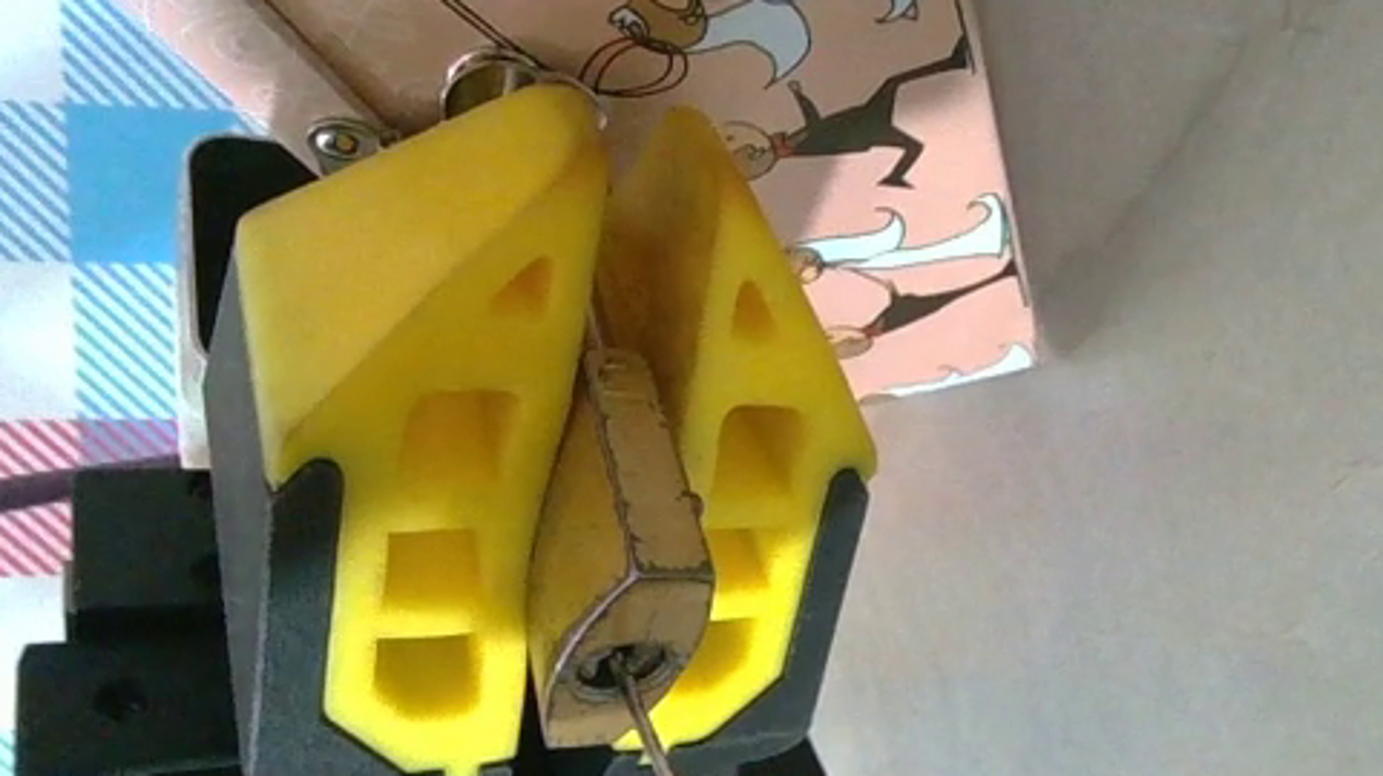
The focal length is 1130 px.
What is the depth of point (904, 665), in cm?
32.1
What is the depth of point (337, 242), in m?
0.10
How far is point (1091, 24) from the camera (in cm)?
21.5
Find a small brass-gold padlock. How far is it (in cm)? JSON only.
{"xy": [616, 579], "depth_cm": 9.4}
